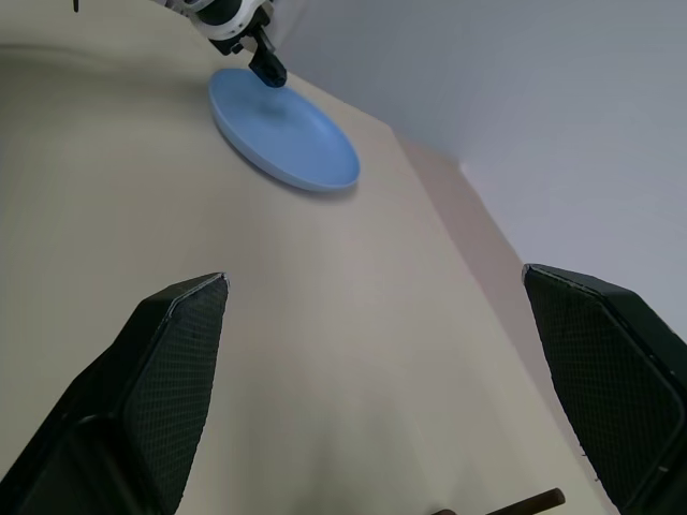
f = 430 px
Taking depth into account, point (201, 386) and point (165, 490) are 2.0cm apart.
Point (503, 235) sits 75.7cm from the camera.
In this image, the depth of the blue plate @ (284, 133) is roughly 49.1cm.
Given point (453, 269) and point (662, 326), the farther one from the lens is point (453, 269).
